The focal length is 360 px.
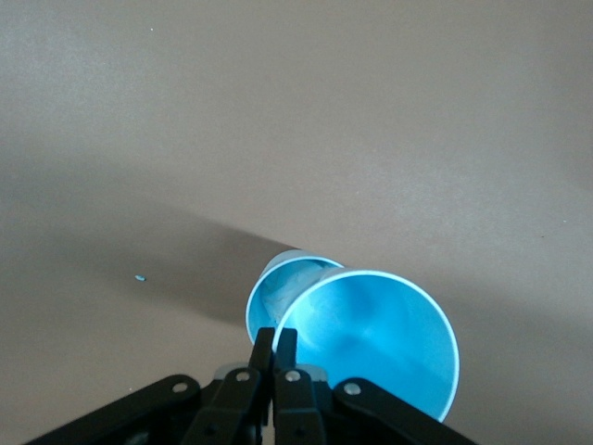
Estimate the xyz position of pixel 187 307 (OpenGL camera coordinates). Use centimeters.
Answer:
(-9.1, -6.6, -29.2)

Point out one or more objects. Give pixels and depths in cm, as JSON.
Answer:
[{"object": "paler cup", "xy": [279, 288], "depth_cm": 26.7}]

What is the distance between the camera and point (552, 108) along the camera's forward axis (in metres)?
0.30

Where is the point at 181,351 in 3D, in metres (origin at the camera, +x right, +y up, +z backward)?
(-0.098, -0.104, -0.296)

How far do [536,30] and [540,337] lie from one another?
26.7 cm

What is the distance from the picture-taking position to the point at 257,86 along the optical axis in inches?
10.94

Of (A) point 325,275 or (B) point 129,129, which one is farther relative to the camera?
(B) point 129,129

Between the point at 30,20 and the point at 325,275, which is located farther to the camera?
the point at 30,20

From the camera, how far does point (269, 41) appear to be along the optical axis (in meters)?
0.28

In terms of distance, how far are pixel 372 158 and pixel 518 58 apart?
147mm

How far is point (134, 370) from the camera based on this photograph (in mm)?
294

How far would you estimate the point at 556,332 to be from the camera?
1.072ft

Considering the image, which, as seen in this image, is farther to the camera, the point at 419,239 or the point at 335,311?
the point at 419,239

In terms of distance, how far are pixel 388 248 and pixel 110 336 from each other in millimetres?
239

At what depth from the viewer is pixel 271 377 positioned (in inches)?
5.02

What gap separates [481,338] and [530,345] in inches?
1.93

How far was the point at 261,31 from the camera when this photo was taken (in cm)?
27.4

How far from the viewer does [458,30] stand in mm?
288
